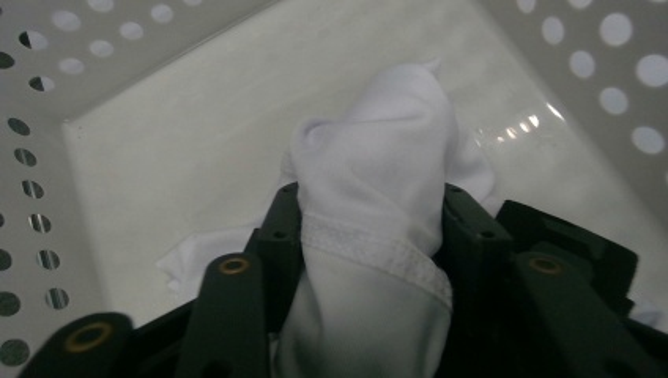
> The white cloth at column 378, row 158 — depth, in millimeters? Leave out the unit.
85
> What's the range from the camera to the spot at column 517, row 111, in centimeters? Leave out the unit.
13.0
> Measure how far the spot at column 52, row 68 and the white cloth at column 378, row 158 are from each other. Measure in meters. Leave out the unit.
0.144
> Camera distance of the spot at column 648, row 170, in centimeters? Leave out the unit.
10.5
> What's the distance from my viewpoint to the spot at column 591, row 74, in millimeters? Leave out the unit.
107
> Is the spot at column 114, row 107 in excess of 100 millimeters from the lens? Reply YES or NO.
YES
